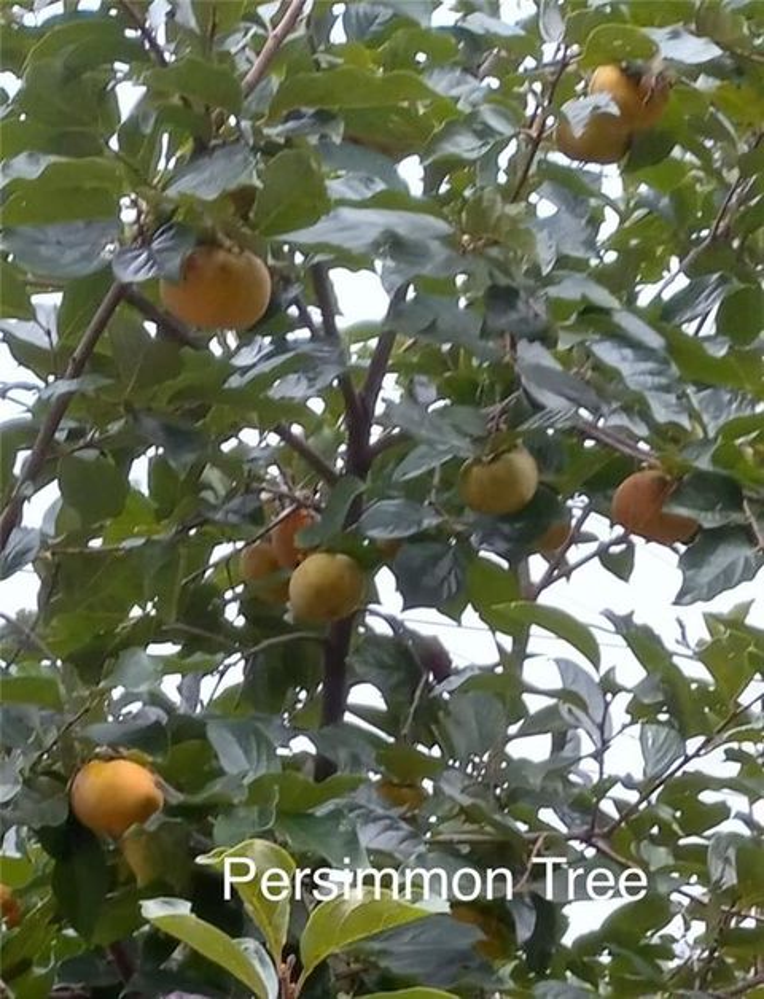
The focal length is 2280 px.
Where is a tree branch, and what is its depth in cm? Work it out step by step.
Pixel: (344, 380)
Endpoints: (317, 264), (365, 474)
Span in pixels = √((365 - 317)² + (474 - 264)²) = 215 px
Physical span ≈ 16.0 cm
Distance from the camera = focal length · physical span / span in pixels = 2280 · 16.0 / 215 = 169.7 cm
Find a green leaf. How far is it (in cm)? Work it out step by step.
Pixel: (349, 89)
Endpoints: (276, 94), (433, 91)
Span in pixels = √((433 - 276)² + (94 - 91)²) = 157 px
Physical span ≈ 10.1 cm
Distance from the camera = focal length · physical span / span in pixels = 2280 · 10.1 / 157 = 146.7 cm
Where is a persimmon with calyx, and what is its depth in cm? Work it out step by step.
Pixel: (218, 290)
Endpoints: (161, 295), (269, 283)
Span in pixels = √((269 - 161)² + (295 - 283)²) = 109 px
Physical span ≈ 7.1 cm
Distance from the camera = focal length · physical span / span in pixels = 2280 · 7.1 / 109 = 148.5 cm
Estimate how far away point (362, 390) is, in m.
1.711
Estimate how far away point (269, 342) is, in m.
1.636
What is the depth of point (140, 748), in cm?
149.8
